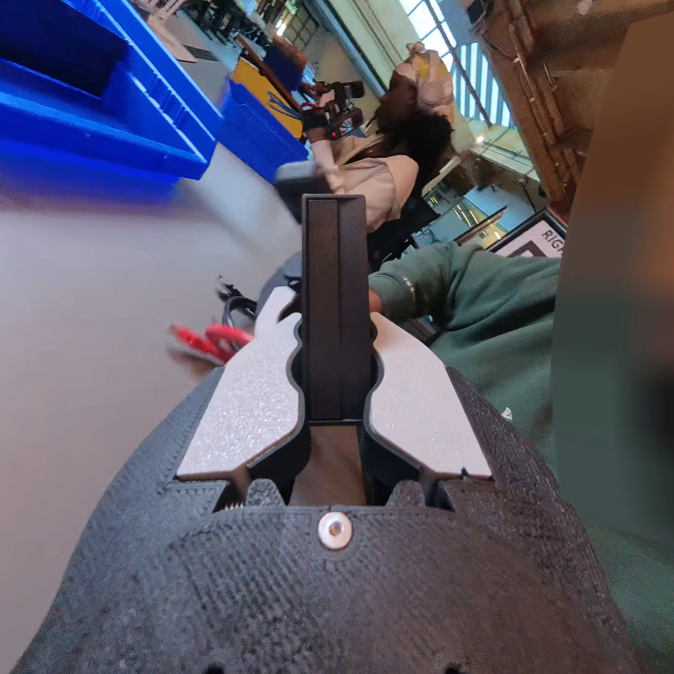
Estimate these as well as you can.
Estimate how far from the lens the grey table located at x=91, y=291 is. 20.6 centimeters
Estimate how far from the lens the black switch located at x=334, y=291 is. 9.9 centimeters
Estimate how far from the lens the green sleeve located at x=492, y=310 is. 38.3 centimeters
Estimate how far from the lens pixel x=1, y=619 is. 10.8 centimeters
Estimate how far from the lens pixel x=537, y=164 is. 465.1 centimeters
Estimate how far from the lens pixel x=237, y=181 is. 52.1 centimeters
